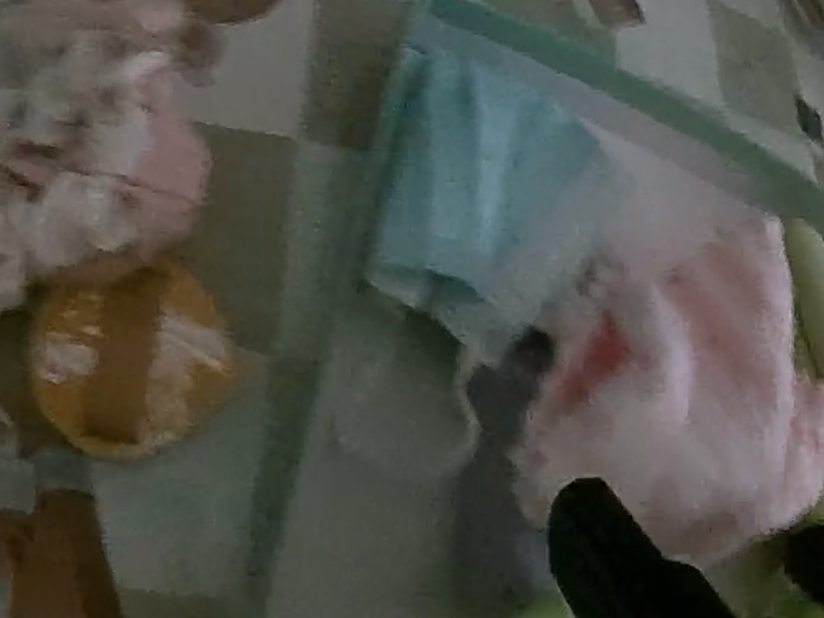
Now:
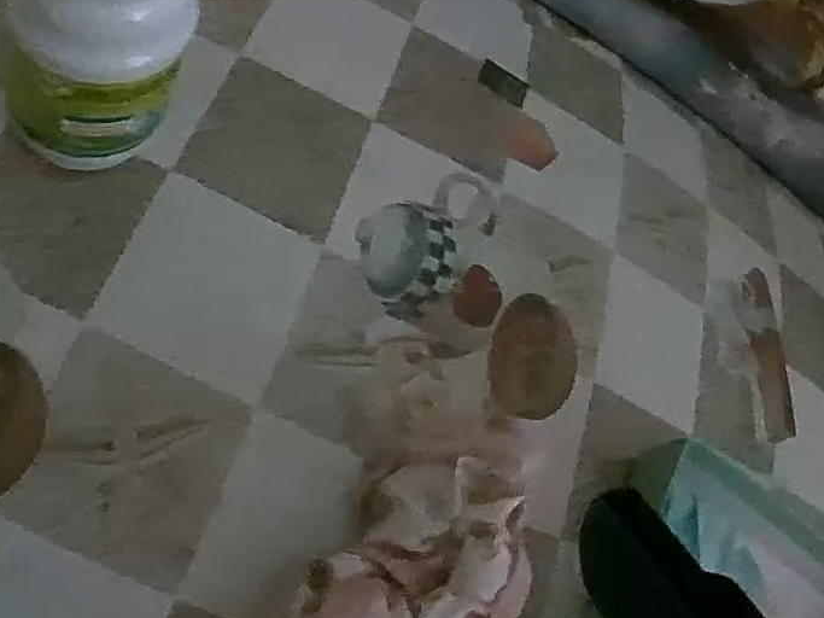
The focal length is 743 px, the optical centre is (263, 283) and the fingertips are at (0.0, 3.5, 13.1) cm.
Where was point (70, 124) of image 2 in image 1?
out of view
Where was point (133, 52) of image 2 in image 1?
out of view
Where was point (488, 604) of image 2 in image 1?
[132, 179]
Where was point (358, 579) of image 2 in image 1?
out of view
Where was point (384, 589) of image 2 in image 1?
[1, 188]
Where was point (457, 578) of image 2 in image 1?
[83, 156]
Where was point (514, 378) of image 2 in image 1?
out of view
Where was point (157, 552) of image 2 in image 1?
out of view
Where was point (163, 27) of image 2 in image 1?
out of view
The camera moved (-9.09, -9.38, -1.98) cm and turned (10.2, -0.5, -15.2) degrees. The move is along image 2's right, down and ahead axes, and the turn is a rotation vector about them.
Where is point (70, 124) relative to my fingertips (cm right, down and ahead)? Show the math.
Match in image 1: out of view, so can't triangulate
Depth by eye ~ 22.4 cm
Right of the camera ~ -6.0 cm
Down from the camera ~ -5.0 cm
From the fingertips = (right, down, depth) - fingertips = (-6.0, -5.0, 22.4) - (0.0, 3.5, 13.1) = (-6.0, -8.5, 9.3) cm
Between the fingers? no
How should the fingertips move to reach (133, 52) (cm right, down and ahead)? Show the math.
Match in image 1: out of view, so can't triangulate
Depth by eye ~ 20.2 cm
Right of the camera ~ -3.7 cm
Down from the camera ~ -6.6 cm
From the fingertips = (right, down, depth) - fingertips = (-3.7, -6.6, 20.2) - (0.0, 3.5, 13.1) = (-3.7, -10.1, 7.1) cm
Between the fingers? no
